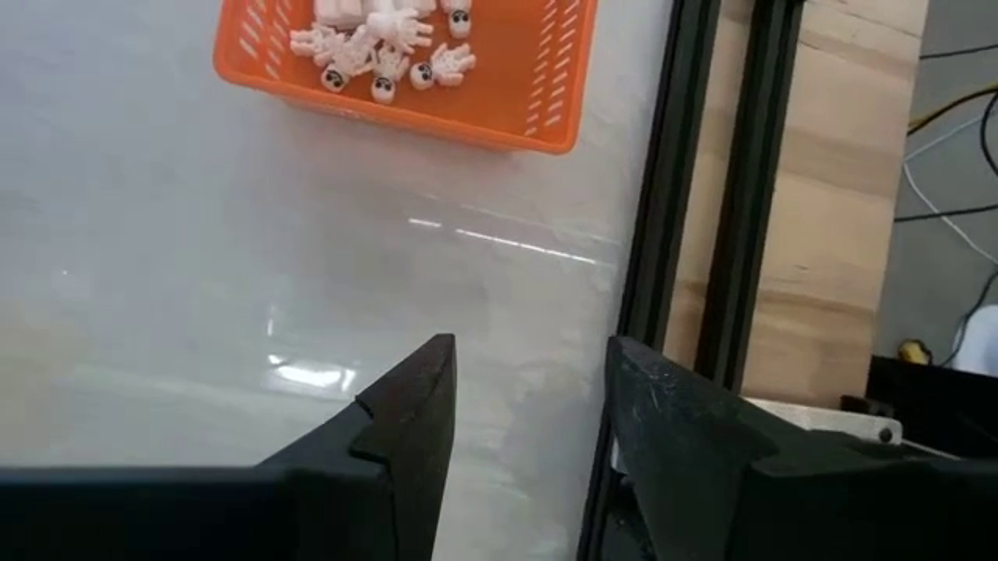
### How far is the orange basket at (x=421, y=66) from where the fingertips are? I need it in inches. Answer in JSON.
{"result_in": 7.8}

